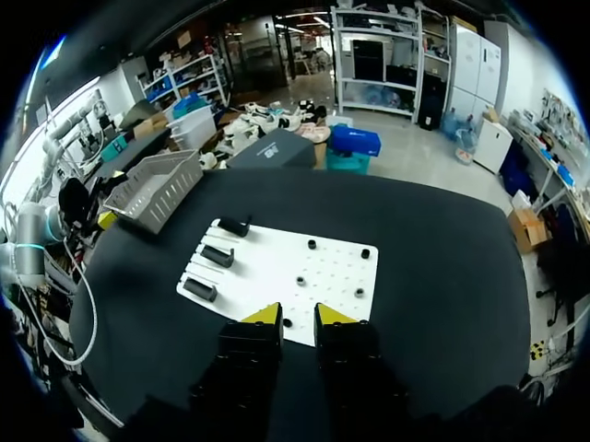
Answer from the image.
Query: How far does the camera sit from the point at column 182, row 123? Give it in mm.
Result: roughly 1250 millimetres
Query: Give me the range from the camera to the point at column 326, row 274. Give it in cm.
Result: roughly 26.3 centimetres
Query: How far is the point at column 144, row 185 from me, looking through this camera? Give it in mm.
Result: roughly 539 millimetres
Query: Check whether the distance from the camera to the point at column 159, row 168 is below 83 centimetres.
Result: yep
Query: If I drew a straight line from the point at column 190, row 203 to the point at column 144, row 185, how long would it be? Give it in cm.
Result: roughly 34.7 centimetres
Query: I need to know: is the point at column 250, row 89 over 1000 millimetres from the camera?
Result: yep
